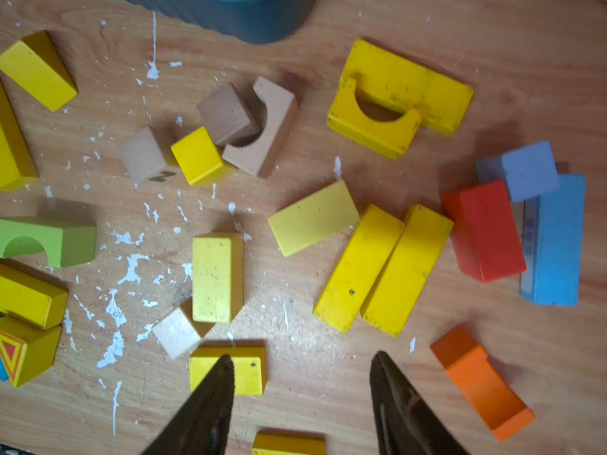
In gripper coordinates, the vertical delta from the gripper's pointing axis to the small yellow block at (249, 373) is 10.3 cm down.
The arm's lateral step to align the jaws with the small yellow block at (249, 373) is 4.6 cm to the left.
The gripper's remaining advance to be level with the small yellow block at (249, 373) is 6.9 cm.
